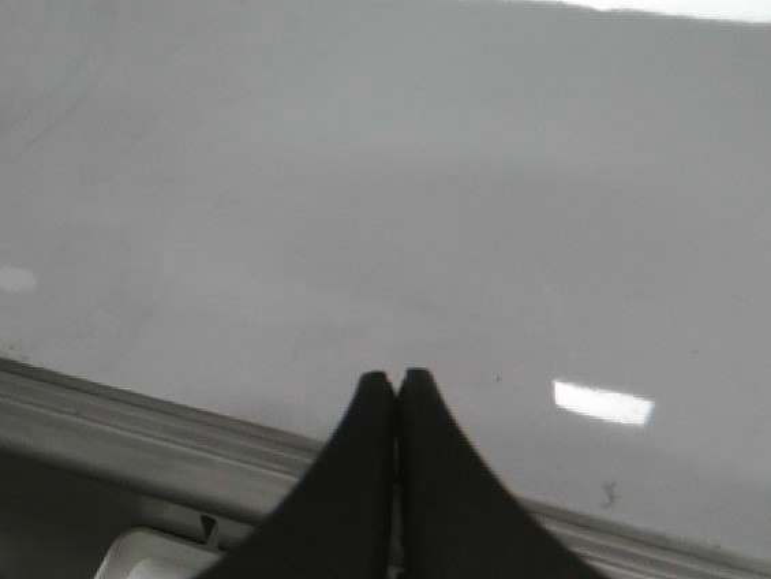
**How would you describe where the board at column 366, row 168 is, relative to the fingers, on all three gripper axes? Answer in centimetres. Answer in JSON. Positive means right and down and forward.**
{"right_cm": -0.8, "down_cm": -3.0, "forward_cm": 5.8}

